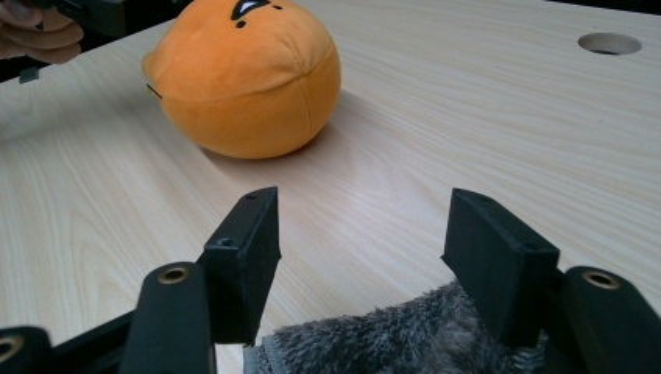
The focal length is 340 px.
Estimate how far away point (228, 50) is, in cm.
19.5
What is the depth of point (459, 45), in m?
0.355
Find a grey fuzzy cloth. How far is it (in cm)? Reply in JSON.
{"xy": [423, 335], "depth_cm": 13.8}
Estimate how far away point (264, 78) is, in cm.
19.7
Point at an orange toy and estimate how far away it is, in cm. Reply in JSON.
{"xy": [242, 64], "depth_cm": 19.5}
